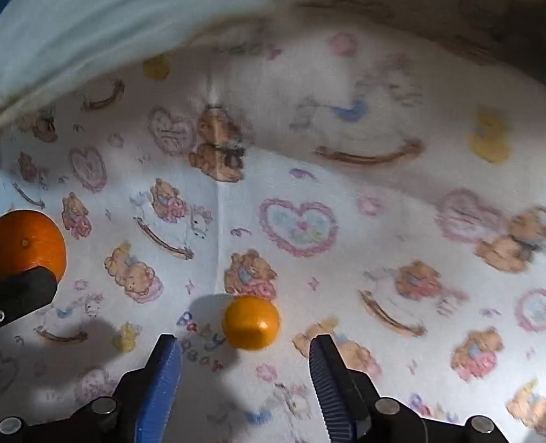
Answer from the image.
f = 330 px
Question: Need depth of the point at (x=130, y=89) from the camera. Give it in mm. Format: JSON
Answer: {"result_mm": 140}

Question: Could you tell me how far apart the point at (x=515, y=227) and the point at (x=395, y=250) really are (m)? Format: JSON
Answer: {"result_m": 0.055}

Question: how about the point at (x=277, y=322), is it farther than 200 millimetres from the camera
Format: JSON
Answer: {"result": false}

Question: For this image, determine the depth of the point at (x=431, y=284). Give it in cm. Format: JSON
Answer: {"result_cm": 13.9}

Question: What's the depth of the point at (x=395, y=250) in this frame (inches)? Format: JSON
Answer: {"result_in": 5.4}

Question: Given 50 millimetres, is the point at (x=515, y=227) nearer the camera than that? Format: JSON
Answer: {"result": false}

